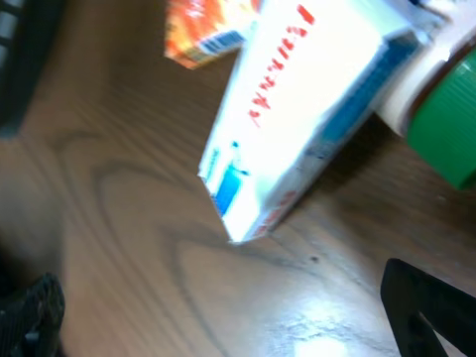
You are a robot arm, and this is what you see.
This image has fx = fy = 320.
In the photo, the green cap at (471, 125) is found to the right of the gripper.
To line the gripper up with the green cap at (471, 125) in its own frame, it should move 68 millimeters to the right and 49 millimeters up.
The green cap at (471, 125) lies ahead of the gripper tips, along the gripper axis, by 11 millimeters.
